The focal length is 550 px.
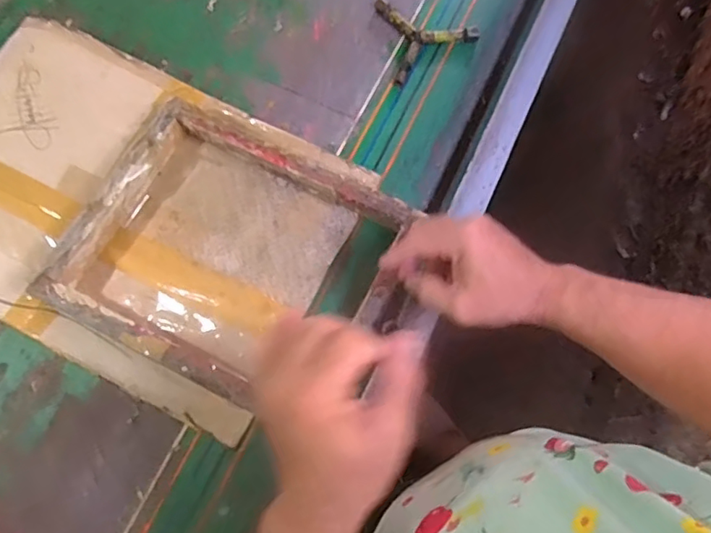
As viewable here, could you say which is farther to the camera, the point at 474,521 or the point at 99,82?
the point at 99,82

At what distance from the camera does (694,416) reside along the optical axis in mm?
405

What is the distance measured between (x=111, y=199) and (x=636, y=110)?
5.640 feet

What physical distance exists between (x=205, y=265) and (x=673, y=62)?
6.679ft

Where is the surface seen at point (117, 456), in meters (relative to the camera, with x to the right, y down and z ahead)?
(-0.239, 0.191, 0.553)

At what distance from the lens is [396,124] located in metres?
0.684

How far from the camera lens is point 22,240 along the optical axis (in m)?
0.622

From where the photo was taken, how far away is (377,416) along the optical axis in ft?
1.142

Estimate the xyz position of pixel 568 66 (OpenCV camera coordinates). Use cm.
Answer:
(67.8, -64.0, 176.0)

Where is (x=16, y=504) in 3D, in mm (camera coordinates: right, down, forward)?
(-330, 232, 536)

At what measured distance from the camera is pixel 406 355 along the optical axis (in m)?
0.360

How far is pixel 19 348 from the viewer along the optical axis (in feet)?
1.939

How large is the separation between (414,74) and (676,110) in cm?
143.2

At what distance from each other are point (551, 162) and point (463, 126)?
1214 millimetres

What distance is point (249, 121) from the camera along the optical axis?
2.193 feet

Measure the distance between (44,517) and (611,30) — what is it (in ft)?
6.402

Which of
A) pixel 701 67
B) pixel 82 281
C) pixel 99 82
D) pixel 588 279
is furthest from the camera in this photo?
pixel 701 67

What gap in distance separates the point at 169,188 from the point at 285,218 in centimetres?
14.6

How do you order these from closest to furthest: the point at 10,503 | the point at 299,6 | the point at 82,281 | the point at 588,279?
the point at 588,279 < the point at 10,503 < the point at 82,281 < the point at 299,6

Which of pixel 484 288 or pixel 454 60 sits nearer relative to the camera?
pixel 484 288

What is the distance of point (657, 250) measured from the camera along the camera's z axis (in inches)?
55.65

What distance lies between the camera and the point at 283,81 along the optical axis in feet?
2.320
